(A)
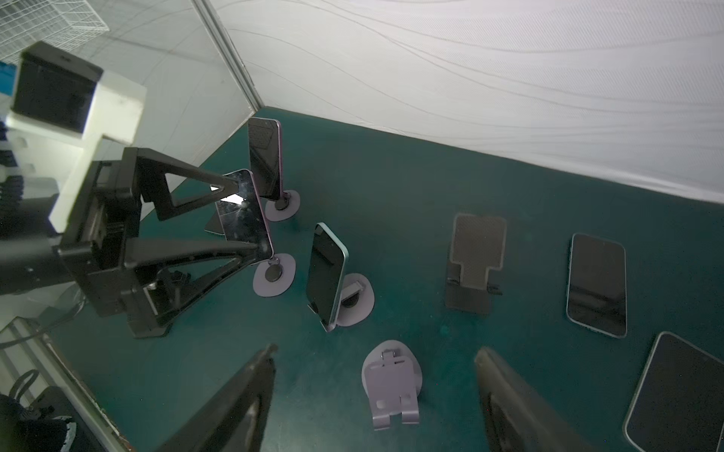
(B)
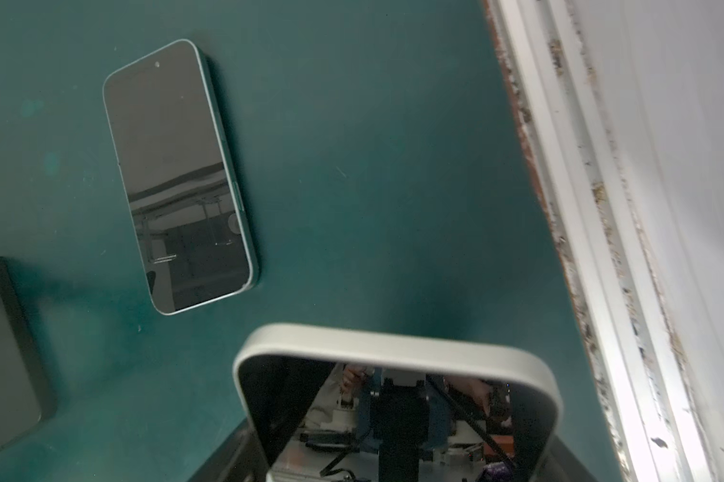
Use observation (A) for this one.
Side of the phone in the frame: right.
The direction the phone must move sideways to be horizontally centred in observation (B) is right.
